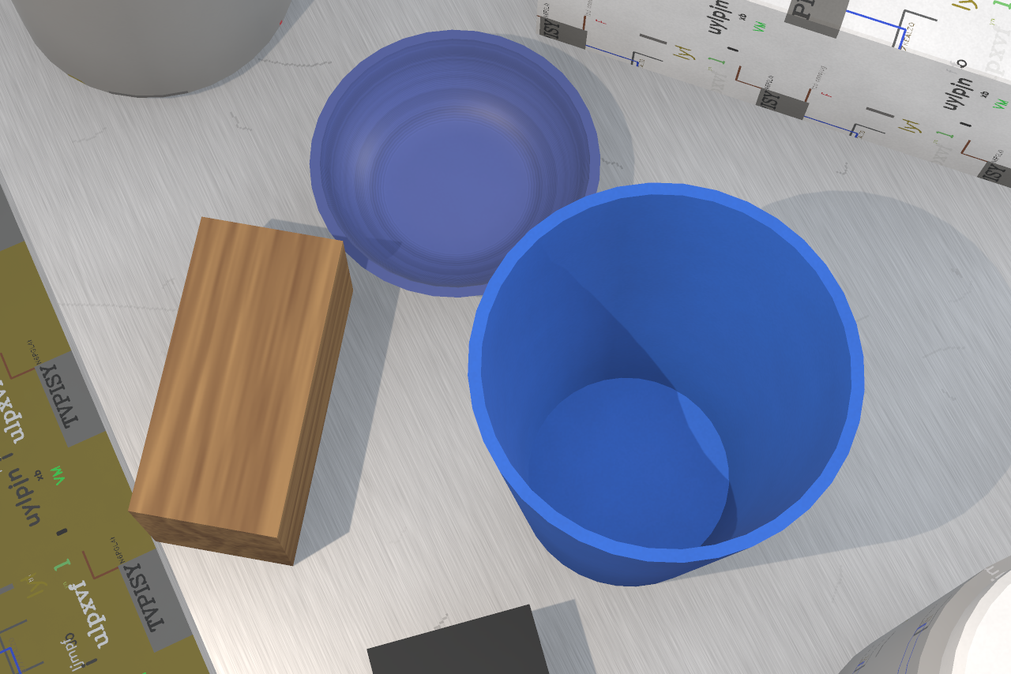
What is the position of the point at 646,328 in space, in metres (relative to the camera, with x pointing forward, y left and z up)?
(0.476, -0.038, 0.002)

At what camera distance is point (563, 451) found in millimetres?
499

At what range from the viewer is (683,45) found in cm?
51.8

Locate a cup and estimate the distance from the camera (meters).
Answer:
[663, 380], 0.503 meters

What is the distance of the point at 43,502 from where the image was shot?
134.0cm

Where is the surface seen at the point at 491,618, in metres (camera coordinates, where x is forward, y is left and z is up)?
(0.460, 0.004, -0.074)

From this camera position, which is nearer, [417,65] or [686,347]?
[686,347]

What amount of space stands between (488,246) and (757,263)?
0.380 ft

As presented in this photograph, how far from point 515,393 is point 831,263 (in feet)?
0.40

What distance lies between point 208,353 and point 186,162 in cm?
8.6

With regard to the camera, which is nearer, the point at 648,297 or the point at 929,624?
the point at 929,624

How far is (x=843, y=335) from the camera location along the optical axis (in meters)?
0.40

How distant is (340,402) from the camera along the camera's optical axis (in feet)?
1.66

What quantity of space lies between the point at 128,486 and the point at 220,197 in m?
0.86

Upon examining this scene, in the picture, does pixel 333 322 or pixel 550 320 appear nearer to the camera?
pixel 550 320

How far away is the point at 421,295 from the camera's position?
0.52 m

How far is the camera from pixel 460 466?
502 millimetres

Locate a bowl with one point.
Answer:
(449, 157)

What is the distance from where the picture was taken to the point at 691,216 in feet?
1.37
